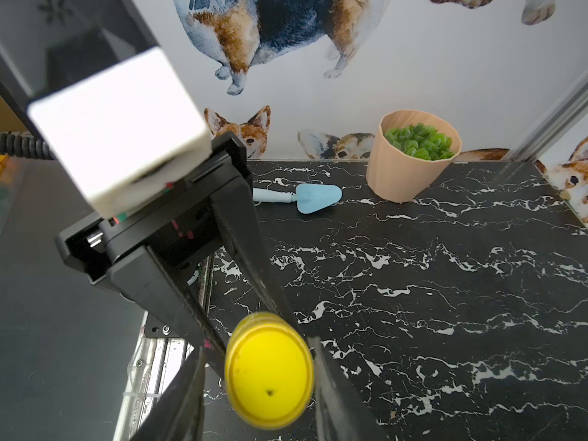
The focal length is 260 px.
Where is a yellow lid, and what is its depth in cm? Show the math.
Location: (269, 369)
Edges: (225, 370), (312, 370)
Size in pixels = 312 - 225 = 87 px
True size ≈ 3.1 cm
Distance = focal length * true size / size in pixels = 260 * 3.1 / 87 = 9.3 cm
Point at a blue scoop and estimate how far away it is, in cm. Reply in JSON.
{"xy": [312, 197], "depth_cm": 51.0}
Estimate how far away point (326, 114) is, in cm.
55.8
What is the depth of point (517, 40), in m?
0.440
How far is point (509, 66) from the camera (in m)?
0.469
